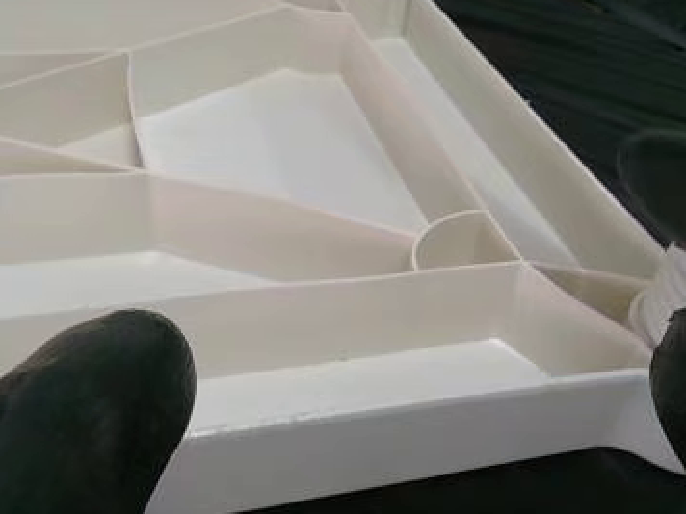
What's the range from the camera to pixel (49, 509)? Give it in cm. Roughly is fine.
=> 6
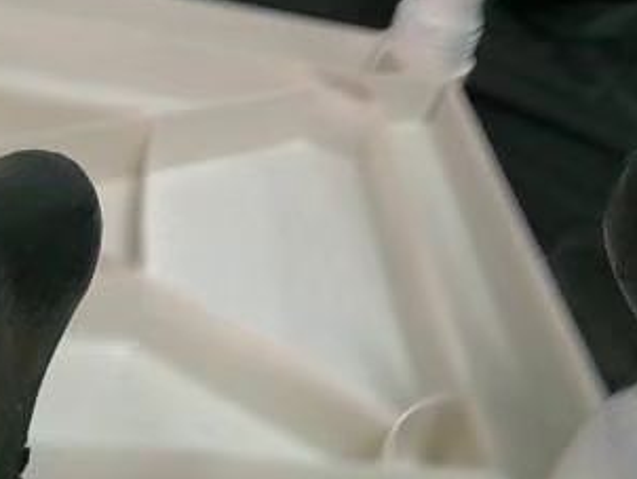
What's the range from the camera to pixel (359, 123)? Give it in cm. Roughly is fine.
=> 41
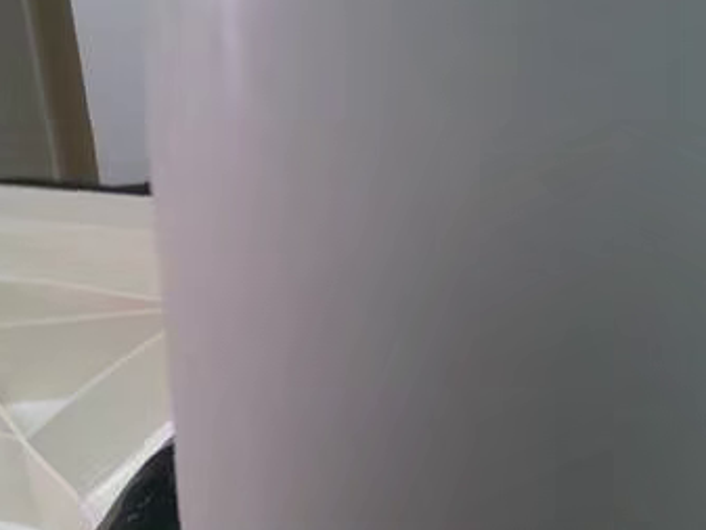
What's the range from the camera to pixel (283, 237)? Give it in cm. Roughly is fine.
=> 5
